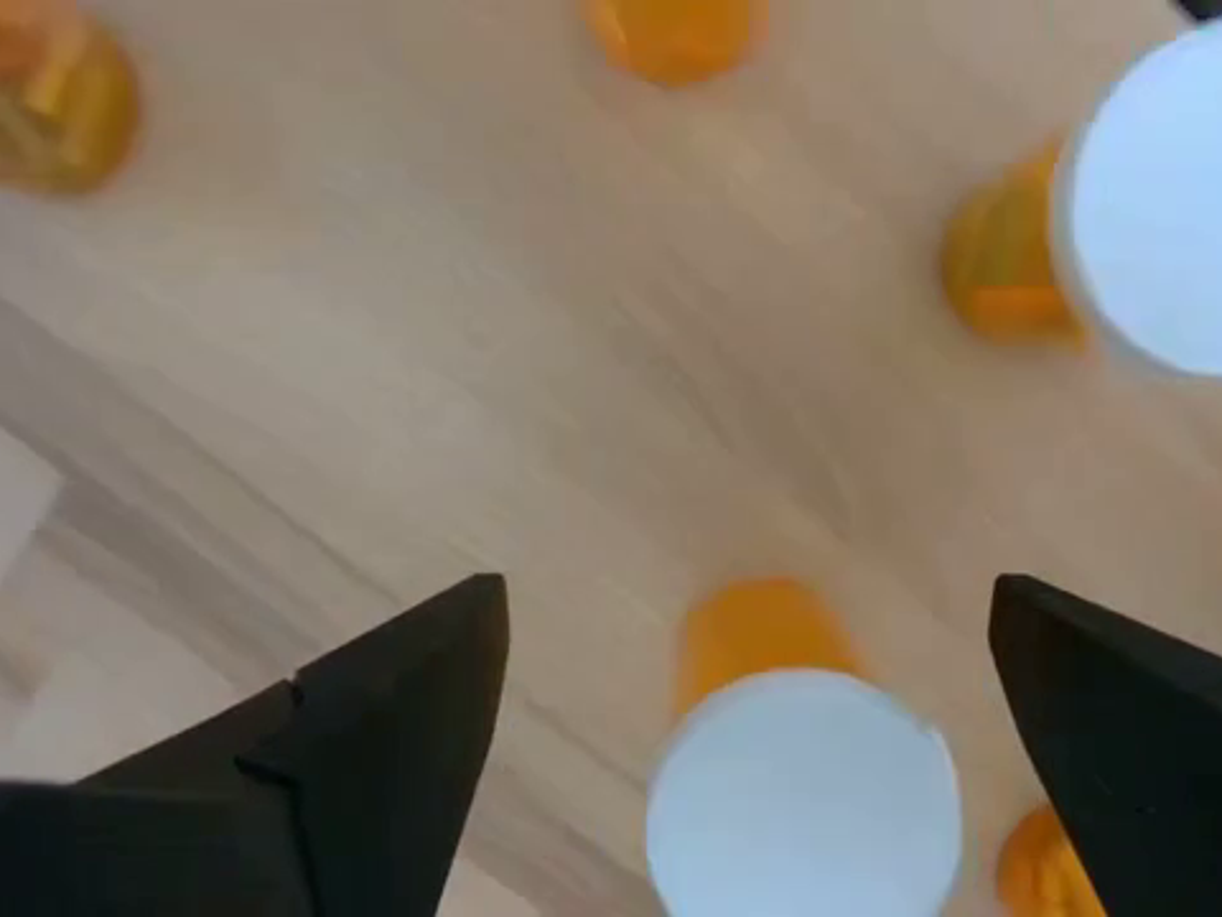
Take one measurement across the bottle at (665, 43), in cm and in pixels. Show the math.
Actual size ~ 3.0 cm
Opposite edges: (602, 43), (752, 43)
Size in the image = 752 - 602 = 150 px
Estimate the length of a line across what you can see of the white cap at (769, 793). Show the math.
Actual size ~ 4.3 cm
Opposite edges: (653, 793), (958, 793)
Size in the image = 958 - 653 = 305 px
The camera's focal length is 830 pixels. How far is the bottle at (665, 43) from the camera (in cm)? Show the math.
Depth = focal length * actual size / size in the image = 830 * 3.0 / 150 = 16.6 cm
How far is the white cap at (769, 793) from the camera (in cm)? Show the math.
Depth = focal length * actual size / size in the image = 830 * 4.3 / 305 = 11.7 cm
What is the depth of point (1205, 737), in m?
0.07
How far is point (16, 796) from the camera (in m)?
0.04
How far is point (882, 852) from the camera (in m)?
0.12
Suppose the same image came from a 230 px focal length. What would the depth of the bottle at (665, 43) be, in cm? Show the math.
Depth = focal length * actual size / size in the image = 230 * 3.0 / 150 = 4.6 cm
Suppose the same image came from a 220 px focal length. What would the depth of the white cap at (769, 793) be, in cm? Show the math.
Depth = focal length * actual size / size in the image = 220 * 4.3 / 305 = 3.1 cm
